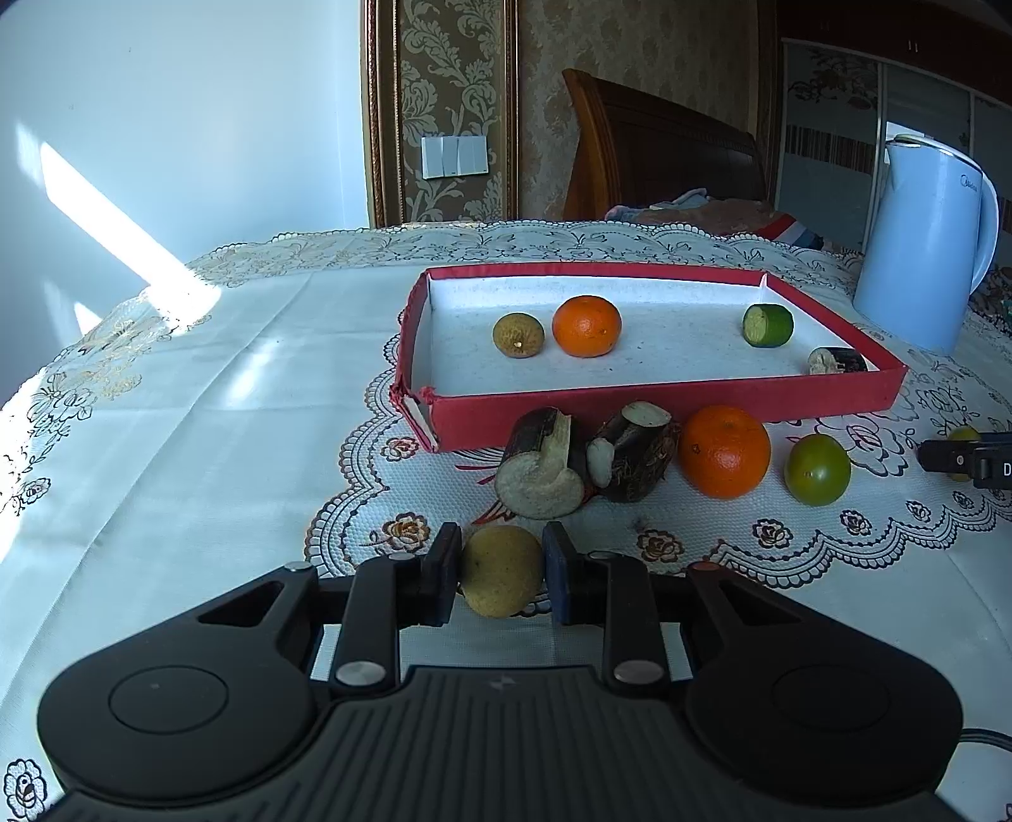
Does the part of the wooden headboard at column 663, row 146 fall inside the right half of the frame? yes
If this image were projected onto a thin screen and watched from in front of the screen, would the green fruit at column 818, row 469 appear to the right or left of the small brownish fruit at column 518, row 335? right
Suppose the green fruit at column 818, row 469 and the small brownish fruit at column 518, row 335 swapped spots. In the image, which side of the green fruit at column 818, row 469 would the small brownish fruit at column 518, row 335 then be on: right or left? right
If a robot cleared objects in order of distance from the camera, farthest first, would the small yellow-brown round fruit at column 501, row 571 be cleared before the small brownish fruit at column 518, row 335? no
